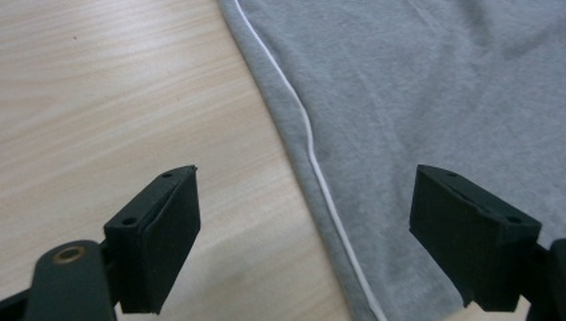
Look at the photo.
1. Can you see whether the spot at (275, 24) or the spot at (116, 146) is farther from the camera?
spot at (275, 24)
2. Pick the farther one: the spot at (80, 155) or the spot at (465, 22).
spot at (465, 22)
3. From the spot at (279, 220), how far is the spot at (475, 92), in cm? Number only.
15.5
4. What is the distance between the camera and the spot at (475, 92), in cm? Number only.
18.8
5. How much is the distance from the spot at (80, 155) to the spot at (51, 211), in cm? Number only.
3.0
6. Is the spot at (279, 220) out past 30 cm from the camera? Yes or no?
No.
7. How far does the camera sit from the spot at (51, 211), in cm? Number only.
13.3
